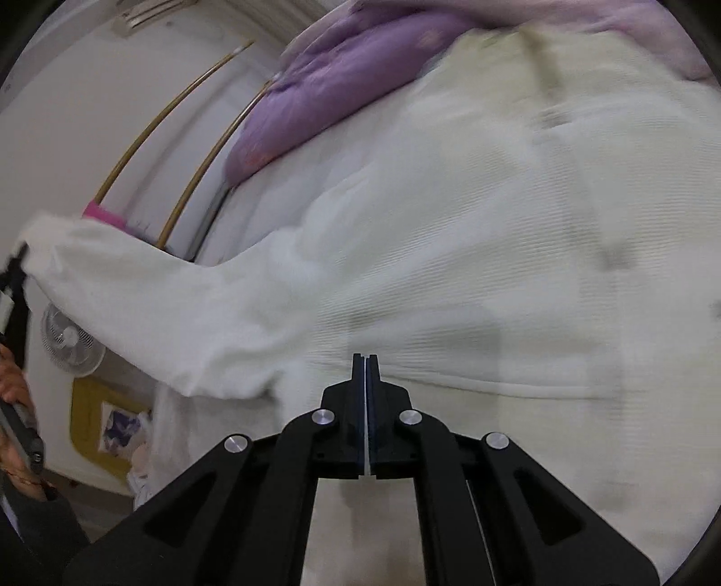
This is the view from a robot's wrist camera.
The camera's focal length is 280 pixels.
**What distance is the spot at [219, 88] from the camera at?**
169.5 cm

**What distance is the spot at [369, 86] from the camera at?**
36.9 cm

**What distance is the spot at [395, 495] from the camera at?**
16.4 cm

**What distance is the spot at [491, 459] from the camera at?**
6.1 cm

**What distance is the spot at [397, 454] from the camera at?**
7.1 cm

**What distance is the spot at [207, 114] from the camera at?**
164.9 cm

